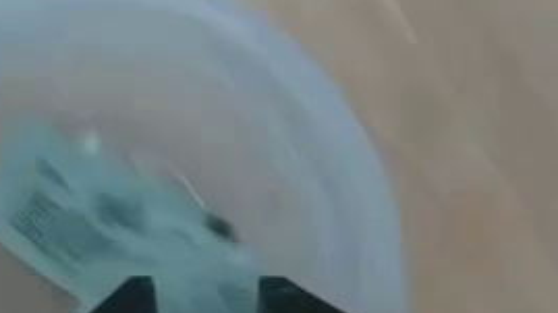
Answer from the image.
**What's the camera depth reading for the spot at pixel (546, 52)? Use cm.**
19.0 centimetres

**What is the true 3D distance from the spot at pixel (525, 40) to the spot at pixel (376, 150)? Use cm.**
5.0 centimetres

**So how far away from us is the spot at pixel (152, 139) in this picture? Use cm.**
15.8 centimetres

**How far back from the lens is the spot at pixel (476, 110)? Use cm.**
18.2 centimetres

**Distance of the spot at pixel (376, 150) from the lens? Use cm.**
17.3 centimetres

